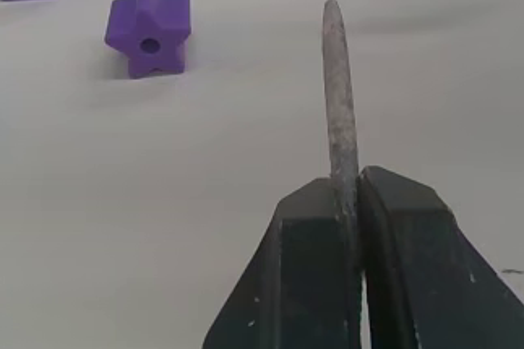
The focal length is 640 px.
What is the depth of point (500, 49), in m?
0.258
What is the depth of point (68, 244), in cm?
19.9
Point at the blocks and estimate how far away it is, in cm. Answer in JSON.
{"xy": [148, 26], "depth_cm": 24.5}
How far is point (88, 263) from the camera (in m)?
0.193
